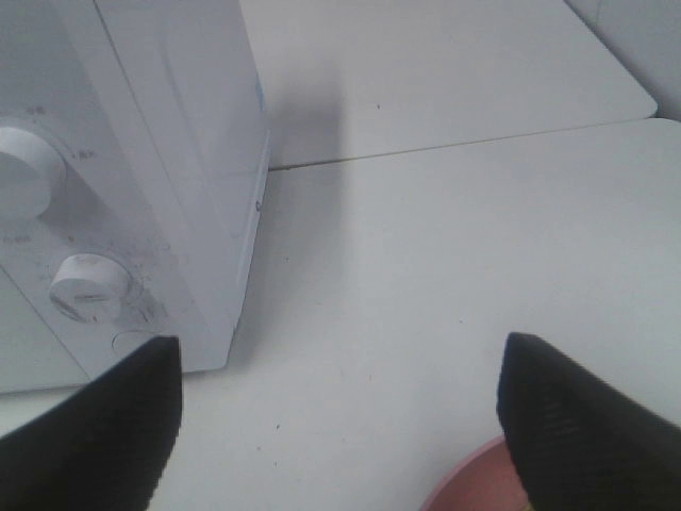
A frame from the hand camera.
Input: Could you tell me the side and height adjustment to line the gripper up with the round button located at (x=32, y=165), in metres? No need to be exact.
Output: Needs 0.13 m to the left and 0.02 m up to point at the round button located at (x=32, y=165).
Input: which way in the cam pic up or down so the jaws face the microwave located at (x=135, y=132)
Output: The gripper should go up.
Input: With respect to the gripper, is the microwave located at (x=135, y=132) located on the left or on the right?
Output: Left for the microwave located at (x=135, y=132).
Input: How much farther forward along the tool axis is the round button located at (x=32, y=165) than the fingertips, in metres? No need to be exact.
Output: I'd say 0.12 m.
